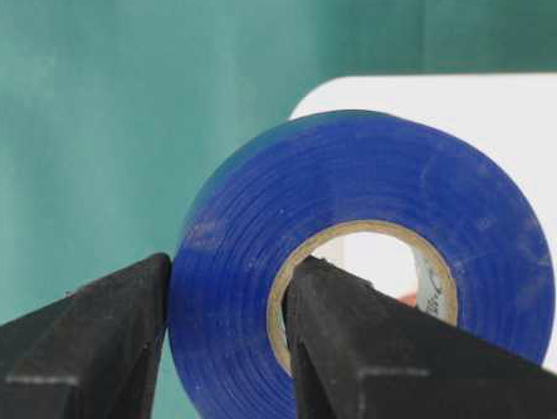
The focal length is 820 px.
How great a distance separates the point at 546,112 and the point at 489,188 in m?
0.305

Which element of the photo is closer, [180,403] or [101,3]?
[101,3]

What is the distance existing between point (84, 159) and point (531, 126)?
8.93 inches

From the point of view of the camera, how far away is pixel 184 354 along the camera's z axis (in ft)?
0.471

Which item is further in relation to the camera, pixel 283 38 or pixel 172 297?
pixel 283 38

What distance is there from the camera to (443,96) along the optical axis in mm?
374

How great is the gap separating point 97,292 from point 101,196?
10.16 inches

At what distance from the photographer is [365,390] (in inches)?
3.46

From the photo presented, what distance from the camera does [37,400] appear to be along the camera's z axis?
0.084 meters

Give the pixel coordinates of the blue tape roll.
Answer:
(372, 274)

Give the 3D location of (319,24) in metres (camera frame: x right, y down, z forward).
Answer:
(0.019, -0.086, 0.389)

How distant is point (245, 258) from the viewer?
142mm

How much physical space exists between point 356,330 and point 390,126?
47mm

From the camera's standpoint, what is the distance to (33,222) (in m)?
0.368

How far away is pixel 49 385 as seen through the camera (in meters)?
0.088

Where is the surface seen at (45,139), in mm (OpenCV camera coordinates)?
(-105, -32, 365)

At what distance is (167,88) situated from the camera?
0.377 meters

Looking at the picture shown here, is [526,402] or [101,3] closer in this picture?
[526,402]
